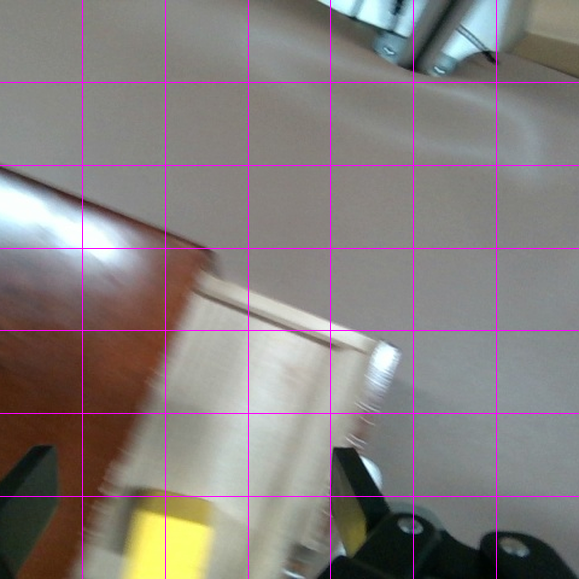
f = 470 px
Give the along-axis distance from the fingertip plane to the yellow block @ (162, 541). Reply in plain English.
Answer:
The remaining forward travel before the fingers are even with the yellow block @ (162, 541) is 14.8 centimetres.
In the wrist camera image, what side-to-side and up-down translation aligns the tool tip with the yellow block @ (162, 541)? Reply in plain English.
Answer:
To face the yellow block @ (162, 541) head-on, the hand should translate 3.2 centimetres left and 12.2 centimetres down.
